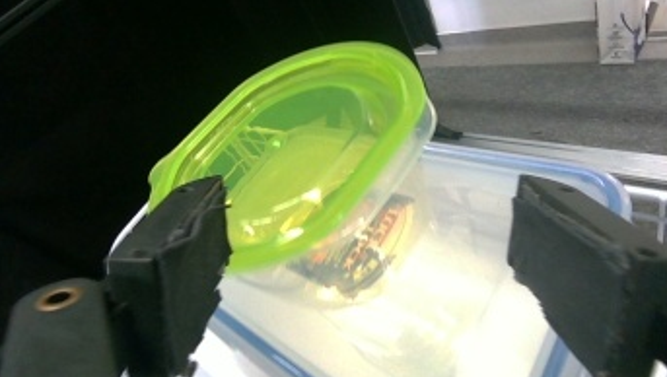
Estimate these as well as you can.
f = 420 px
The actual distance between the spot at pixel 179,102 and the spot at pixel 245,18 is close to 30.7 cm.
Seen from the camera, the spot at pixel 253,6 lies at a depth of 121.0 cm.
The spot at pixel 92,232 lies at roughly 114.3 cm from the camera.
